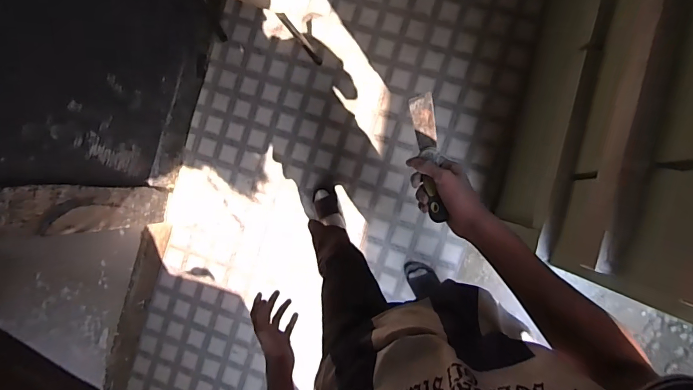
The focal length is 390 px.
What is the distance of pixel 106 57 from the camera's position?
1125mm

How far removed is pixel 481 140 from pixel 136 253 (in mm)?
1494

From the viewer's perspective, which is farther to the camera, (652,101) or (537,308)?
(652,101)

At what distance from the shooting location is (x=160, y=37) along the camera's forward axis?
51.19 inches

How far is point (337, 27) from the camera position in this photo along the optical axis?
1541 mm

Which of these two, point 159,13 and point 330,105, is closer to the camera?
point 159,13

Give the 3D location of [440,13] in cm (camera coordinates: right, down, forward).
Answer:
(36.7, -70.4, 149.9)

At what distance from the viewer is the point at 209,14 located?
1546 millimetres

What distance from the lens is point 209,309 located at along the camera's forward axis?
157.7 centimetres

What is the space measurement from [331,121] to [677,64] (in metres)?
1.109

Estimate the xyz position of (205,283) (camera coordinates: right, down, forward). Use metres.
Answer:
(-0.581, 0.365, 1.584)

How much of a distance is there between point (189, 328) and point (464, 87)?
146.1 centimetres

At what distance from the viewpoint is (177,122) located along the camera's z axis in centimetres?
151.8

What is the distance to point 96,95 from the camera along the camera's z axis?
1127 mm

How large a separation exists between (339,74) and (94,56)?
837 millimetres

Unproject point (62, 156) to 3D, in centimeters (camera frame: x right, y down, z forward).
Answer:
(-78.0, -10.5, 105.5)

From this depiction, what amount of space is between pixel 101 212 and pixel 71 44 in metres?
0.508

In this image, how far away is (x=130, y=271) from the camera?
65.62 inches

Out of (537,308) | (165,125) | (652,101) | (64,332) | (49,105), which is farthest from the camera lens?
(64,332)

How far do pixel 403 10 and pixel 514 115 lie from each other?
1.946 ft

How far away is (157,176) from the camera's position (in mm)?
1486

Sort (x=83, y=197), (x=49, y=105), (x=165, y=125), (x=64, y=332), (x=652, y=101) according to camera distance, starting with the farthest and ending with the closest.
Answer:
(x=64, y=332) → (x=165, y=125) → (x=83, y=197) → (x=49, y=105) → (x=652, y=101)

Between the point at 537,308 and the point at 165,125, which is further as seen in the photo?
the point at 165,125
